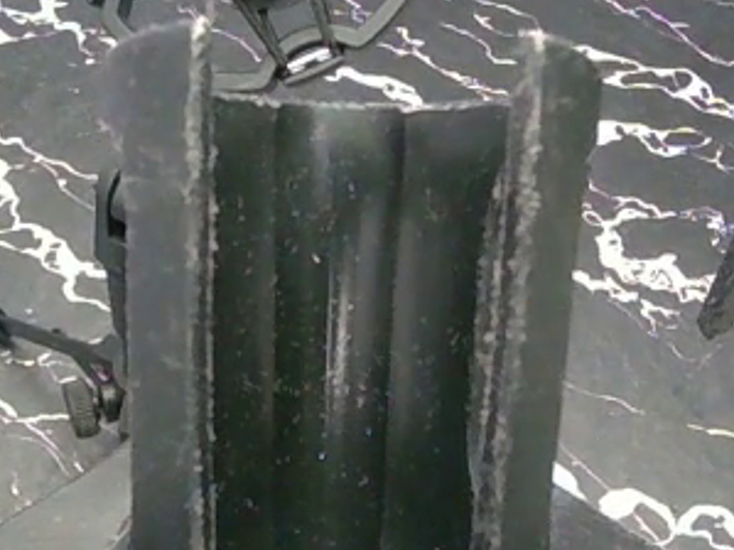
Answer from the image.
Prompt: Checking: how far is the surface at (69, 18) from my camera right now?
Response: 53.9 cm.

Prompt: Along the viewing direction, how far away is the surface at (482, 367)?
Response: 7.4 cm.

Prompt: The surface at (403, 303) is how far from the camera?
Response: 8.3 cm.

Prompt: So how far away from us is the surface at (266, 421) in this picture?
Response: 8.5 cm.

